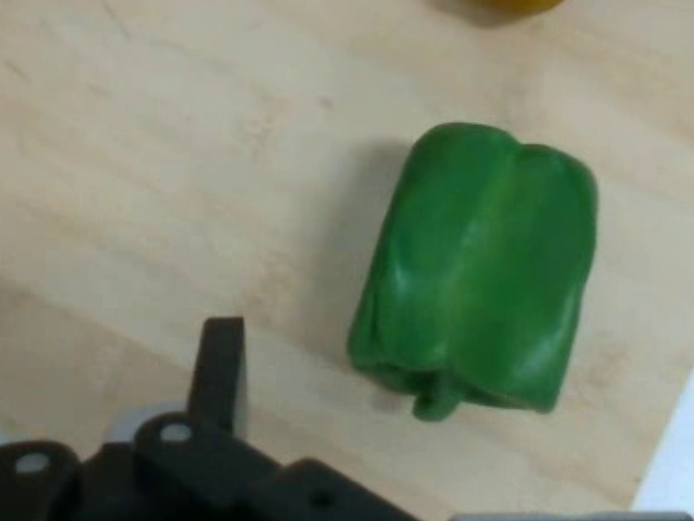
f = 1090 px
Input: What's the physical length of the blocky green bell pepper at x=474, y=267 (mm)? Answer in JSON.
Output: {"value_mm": 87}
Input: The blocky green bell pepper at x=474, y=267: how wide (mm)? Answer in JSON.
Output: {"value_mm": 59}
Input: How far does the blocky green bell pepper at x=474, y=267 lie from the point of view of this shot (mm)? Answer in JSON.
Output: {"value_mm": 303}
